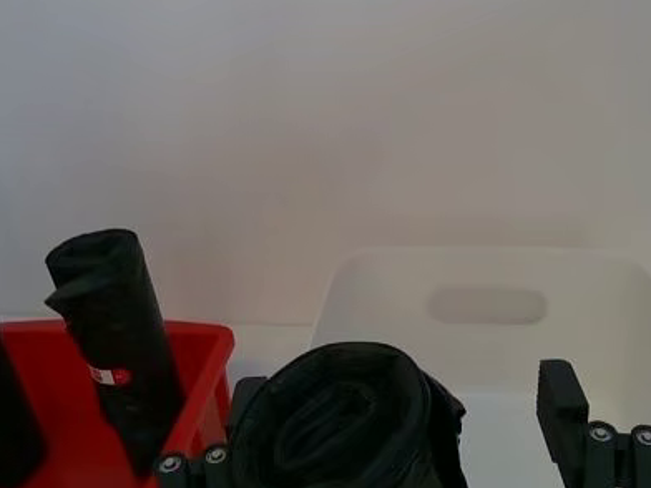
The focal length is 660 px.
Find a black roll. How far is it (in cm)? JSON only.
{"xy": [346, 440], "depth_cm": 13.1}
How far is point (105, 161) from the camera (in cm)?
49.2
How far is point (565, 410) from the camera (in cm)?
15.0
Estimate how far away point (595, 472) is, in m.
0.137
